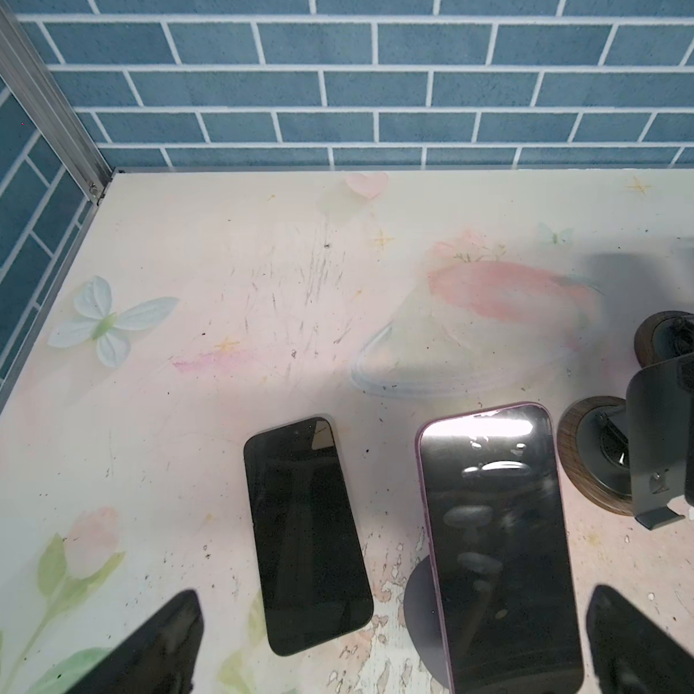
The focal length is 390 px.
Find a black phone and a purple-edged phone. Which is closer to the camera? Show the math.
Black phone: pixel (319, 603), depth: about 26.7 cm
Purple-edged phone: pixel (500, 562), depth: about 19.4 cm
Depths: 19.4 < 26.7
Closer to the camera: purple-edged phone
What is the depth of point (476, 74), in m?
0.444
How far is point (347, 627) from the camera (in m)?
0.262
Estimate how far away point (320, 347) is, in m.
0.372
